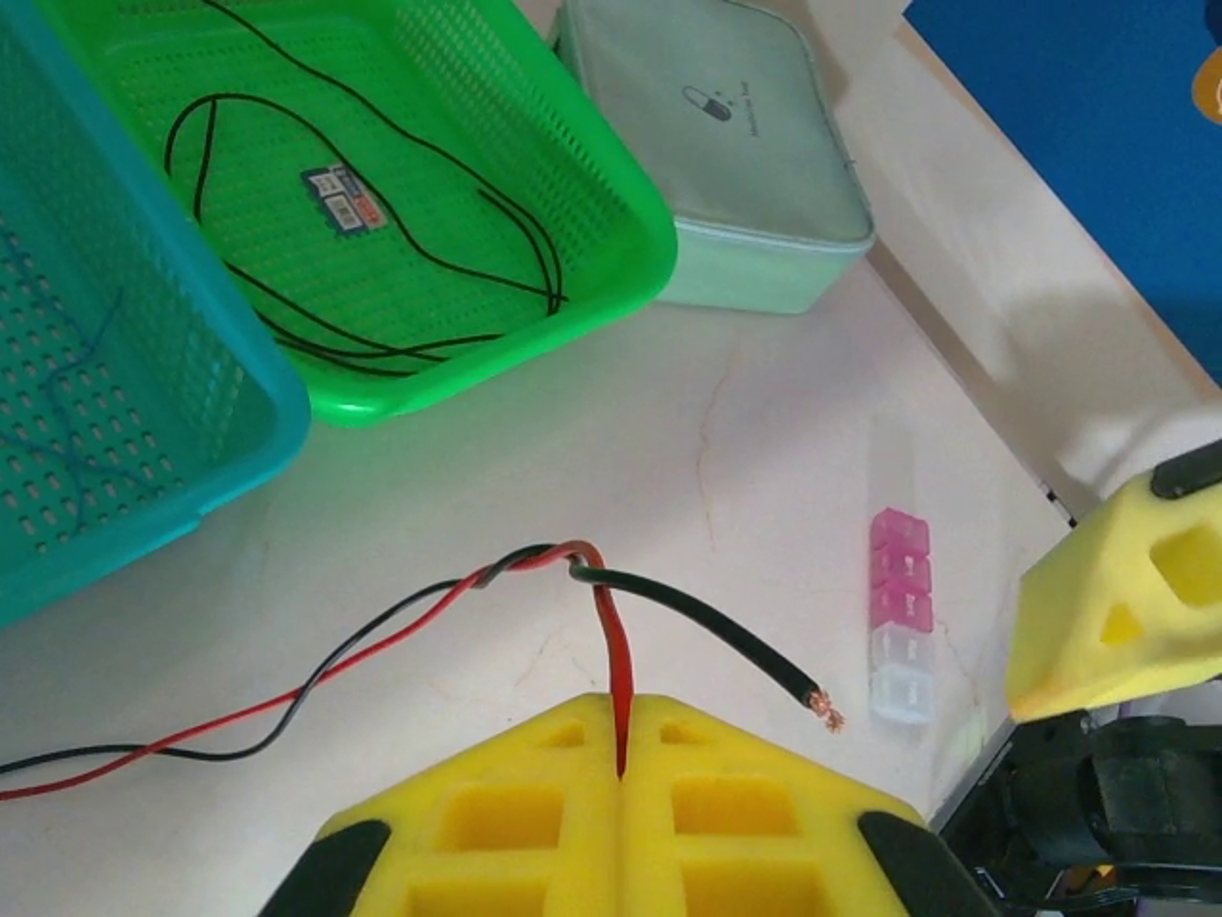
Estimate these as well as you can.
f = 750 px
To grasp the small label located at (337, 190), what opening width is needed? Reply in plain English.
1.3 inches, roughly.
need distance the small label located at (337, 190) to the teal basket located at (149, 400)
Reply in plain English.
My estimate is 7.3 inches.
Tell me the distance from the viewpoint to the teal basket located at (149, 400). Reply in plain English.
The depth is 15.3 inches.
